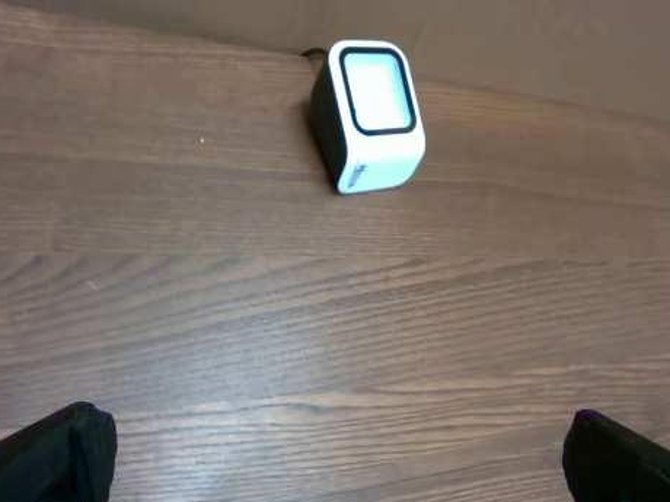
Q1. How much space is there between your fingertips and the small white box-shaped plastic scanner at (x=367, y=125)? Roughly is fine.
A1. approximately 372 mm

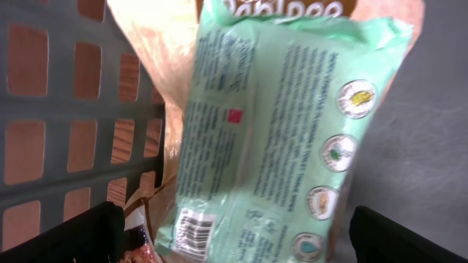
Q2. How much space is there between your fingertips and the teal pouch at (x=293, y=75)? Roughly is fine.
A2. approximately 59 mm

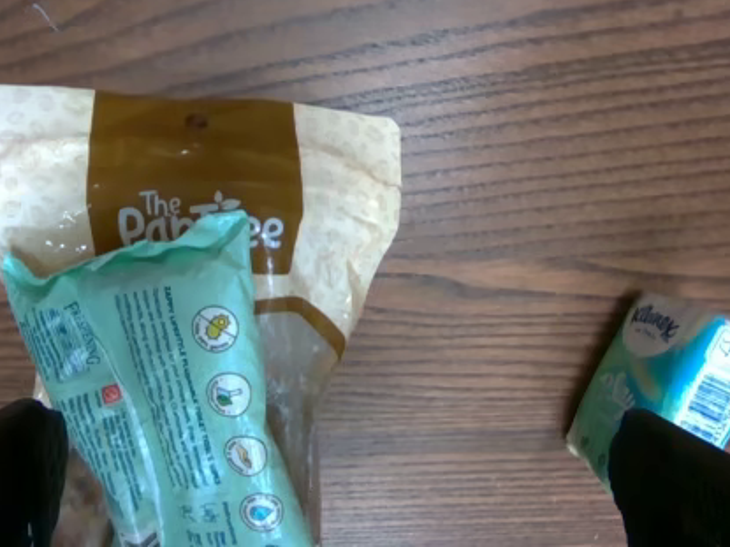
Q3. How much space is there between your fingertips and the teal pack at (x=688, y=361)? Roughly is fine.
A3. approximately 158 mm

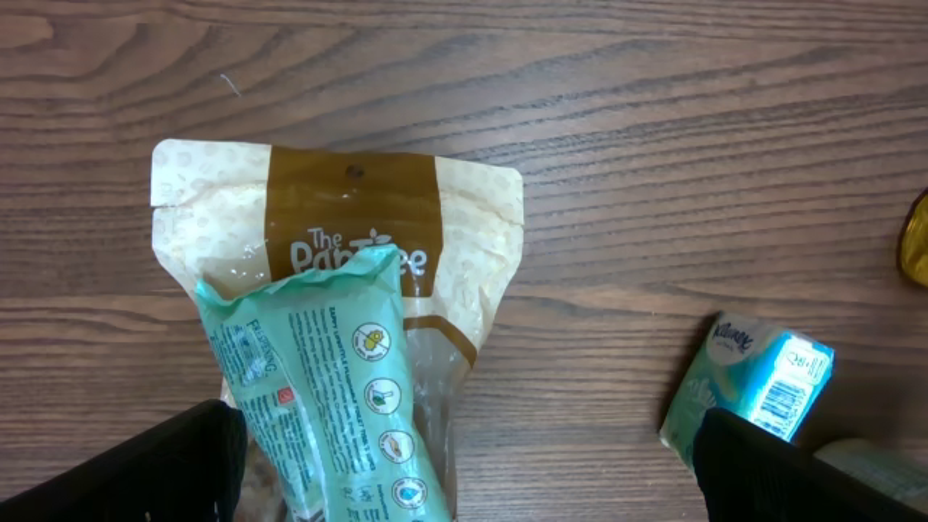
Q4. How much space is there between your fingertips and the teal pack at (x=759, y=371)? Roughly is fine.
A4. approximately 158 mm

